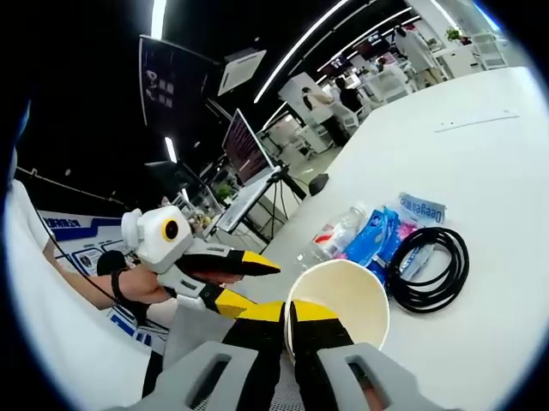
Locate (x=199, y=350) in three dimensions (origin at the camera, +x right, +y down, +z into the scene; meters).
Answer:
(-0.031, 0.049, 0.046)

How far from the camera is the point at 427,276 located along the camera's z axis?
0.513 feet

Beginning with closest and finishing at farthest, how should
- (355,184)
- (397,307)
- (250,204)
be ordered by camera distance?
(397,307) < (355,184) < (250,204)

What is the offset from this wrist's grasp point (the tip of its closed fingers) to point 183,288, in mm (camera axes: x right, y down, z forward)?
(-120, 24, 34)

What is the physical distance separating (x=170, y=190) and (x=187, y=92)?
1043 mm

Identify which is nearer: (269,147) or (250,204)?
(250,204)

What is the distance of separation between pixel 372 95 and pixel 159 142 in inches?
179.27

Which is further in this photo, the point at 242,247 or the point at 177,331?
the point at 242,247

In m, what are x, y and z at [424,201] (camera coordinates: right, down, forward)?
(0.202, -0.018, 0.203)

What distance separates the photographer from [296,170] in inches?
174.53

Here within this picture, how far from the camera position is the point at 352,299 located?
4.59 inches

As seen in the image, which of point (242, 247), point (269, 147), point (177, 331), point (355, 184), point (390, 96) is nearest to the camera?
point (177, 331)

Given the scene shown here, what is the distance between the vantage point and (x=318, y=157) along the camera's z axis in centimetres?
394.6

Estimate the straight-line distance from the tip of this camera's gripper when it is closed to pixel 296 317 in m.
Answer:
0.048

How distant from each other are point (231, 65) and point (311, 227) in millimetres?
3097

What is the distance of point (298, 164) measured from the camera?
4731 millimetres

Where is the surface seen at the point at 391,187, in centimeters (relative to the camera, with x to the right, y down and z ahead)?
(22.5, -5.6, 32.9)

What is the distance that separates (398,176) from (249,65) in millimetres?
3491

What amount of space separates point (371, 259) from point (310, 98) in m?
3.299

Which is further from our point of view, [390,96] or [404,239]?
[390,96]

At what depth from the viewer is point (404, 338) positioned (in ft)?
0.414

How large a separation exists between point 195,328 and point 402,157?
1.923 feet

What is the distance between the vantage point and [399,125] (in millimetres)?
497

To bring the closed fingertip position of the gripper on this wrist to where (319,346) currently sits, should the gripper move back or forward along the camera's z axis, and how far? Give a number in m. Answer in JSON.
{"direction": "back", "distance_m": 0.071}

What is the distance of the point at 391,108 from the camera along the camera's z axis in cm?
70.4

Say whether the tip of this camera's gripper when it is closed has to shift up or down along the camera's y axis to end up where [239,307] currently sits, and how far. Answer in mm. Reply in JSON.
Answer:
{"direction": "down", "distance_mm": 33}

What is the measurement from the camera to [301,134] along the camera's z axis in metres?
3.938
